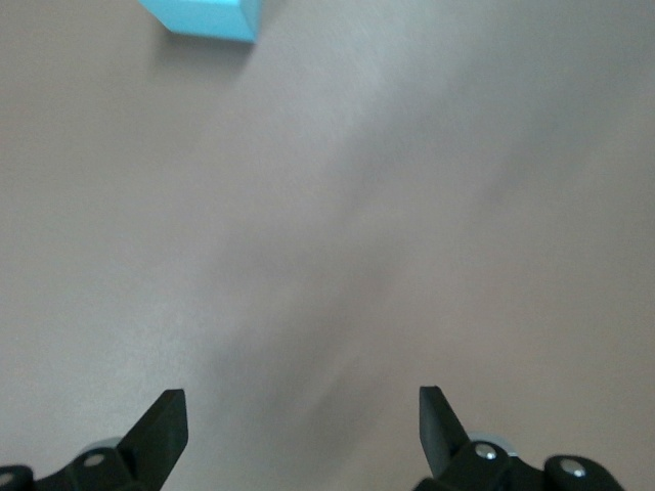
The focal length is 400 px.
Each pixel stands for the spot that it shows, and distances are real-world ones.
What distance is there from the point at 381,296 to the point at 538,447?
0.606ft

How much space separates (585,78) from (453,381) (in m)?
0.238

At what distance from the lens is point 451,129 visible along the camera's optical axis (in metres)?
0.276

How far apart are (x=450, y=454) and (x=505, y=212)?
21.4 centimetres

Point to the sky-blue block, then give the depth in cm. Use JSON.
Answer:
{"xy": [205, 17], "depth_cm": 22.8}

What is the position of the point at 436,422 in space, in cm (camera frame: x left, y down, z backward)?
(-3.3, 5.5, -12.3)

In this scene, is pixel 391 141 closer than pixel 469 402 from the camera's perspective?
Yes

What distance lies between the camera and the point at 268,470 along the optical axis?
0.320 meters

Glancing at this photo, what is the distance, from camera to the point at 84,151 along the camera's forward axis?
27.6 cm

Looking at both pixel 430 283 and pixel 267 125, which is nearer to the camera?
pixel 267 125

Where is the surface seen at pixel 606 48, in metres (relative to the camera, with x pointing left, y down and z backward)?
(-0.188, -0.135, -0.267)

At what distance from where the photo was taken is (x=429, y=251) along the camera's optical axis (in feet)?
0.953

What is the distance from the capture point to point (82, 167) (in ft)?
0.911

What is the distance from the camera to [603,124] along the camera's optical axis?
10.86 inches

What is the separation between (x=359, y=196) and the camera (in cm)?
28.3

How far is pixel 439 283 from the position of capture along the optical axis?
29.5cm
